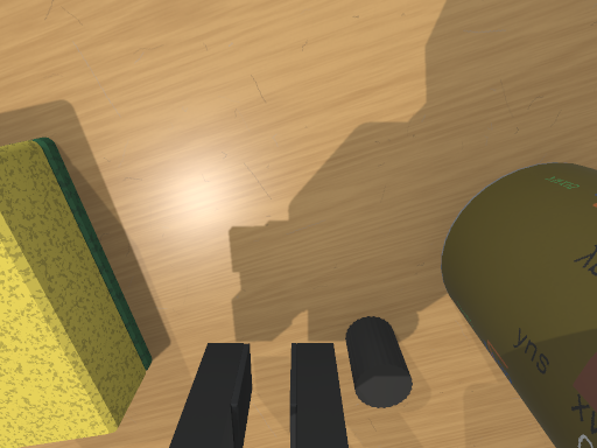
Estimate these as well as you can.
**Could you estimate how far the cap @ (377,363) is from the camera in inches?**
About 4.8 inches from the camera.

**Which is nearer in depth, the spot at (262,344) or the spot at (44,0)?**
The spot at (44,0) is closer to the camera.

**Checking: how far is the cap @ (377,363) from the spot at (357,401) in inches?**
approx 2.1 inches

